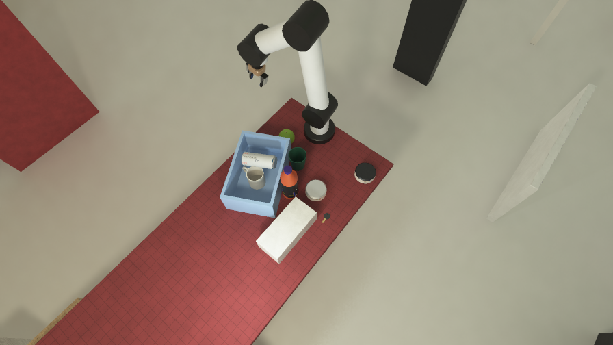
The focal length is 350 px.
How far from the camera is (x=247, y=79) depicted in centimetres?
283.3

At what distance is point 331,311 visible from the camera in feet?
6.688

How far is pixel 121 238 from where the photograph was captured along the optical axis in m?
2.250

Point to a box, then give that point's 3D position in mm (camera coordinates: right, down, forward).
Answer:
(287, 229), at (-71, 208, 1286)

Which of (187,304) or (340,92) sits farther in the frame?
(340,92)

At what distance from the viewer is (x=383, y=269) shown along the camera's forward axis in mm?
2142

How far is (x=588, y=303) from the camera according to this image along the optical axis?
2040 mm

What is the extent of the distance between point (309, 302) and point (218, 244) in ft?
3.067

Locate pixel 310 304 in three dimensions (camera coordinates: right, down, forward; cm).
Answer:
(2.6, 77.1, 205.5)

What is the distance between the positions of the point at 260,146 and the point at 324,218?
1.348ft

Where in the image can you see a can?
[315,190]

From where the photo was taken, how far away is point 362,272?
2135 millimetres

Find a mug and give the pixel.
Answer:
[255,175]

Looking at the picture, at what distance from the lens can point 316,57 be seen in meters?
1.163

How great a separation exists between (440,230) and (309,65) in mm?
1543

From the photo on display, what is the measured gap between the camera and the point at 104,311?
48.85 inches

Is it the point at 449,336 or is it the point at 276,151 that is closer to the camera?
the point at 276,151

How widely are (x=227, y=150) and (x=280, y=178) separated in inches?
50.81

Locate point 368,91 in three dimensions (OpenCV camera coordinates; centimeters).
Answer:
(48.5, -63.5, 276.4)

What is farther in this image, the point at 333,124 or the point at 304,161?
the point at 333,124
